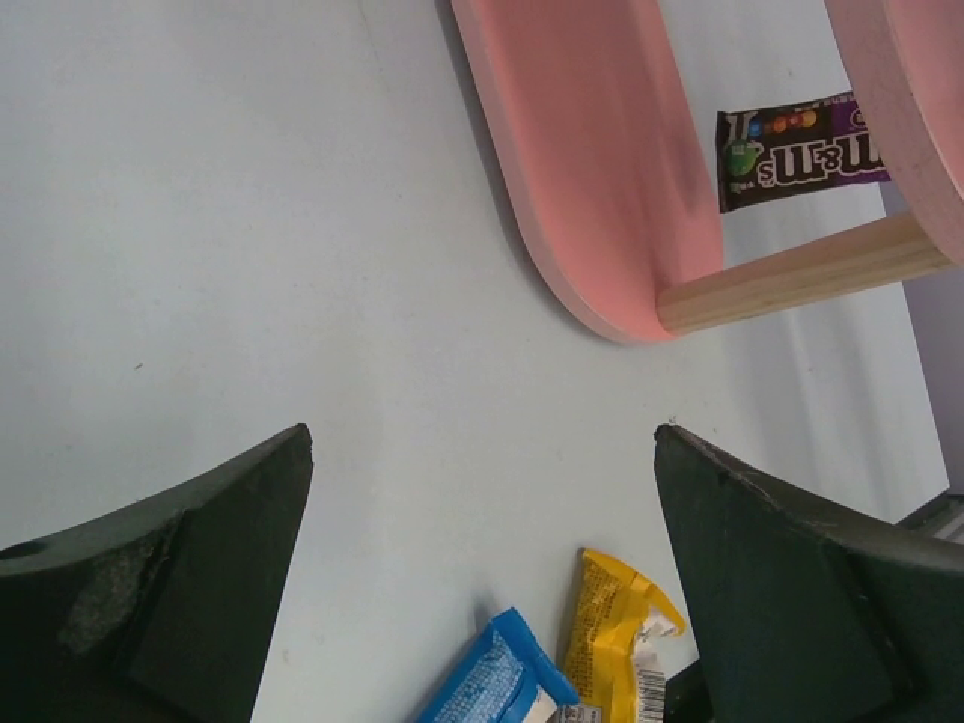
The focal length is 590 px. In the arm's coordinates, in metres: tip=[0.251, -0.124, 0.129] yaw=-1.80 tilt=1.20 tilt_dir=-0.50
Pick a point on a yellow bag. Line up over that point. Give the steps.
Yellow bag: at (613, 671)
Spot straight below the gripper: (315, 464)
Offset right in the picture ≈ 0.147 m
Offset up in the picture ≈ -0.097 m
Picture right, in the arm's axes = (cos(yaw), sin(yaw)) = (cos(-1.80), sin(-1.80)) = (-0.227, -0.974)
Picture up, in the arm's axes = (-sin(yaw), cos(yaw)) = (0.974, -0.227)
Move = offset right × picture right + offset up × picture up = 0.147 × (-0.227, -0.974) + (-0.097) × (0.974, -0.227) = (-0.128, -0.121) m
Goal = tip + move = (0.251, -0.124) + (-0.128, -0.121) = (0.123, -0.245) m
Distance to move = √((-0.128)² + (-0.121)²) = 0.176 m
Lined up before moving (within 0.02 m)? 0.176 ≥ 0.02, so no
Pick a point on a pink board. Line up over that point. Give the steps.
Pink board: at (577, 76)
Spot straight below the gripper: (315, 464)
Offset right in the picture ≈ 0.131 m
Offset up in the picture ≈ 0.229 m
Picture right, in the arm's axes = (cos(yaw), sin(yaw)) = (cos(-1.80), sin(-1.80)) = (-0.227, -0.974)
Picture up, in the arm's axes = (-sin(yaw), cos(yaw)) = (0.974, -0.227)
Move = offset right × picture right + offset up × picture up = 0.131 × (-0.227, -0.974) + 0.229 × (0.974, -0.227) = (0.193, -0.180) m
Goal = tip + move = (0.251, -0.124) + (0.193, -0.180) = (0.444, -0.304) m
Distance to move = √(0.193² + (-0.180)²) = 0.264 m
Lined up before moving (within 0.02 m)? 0.264 ≥ 0.02, so no
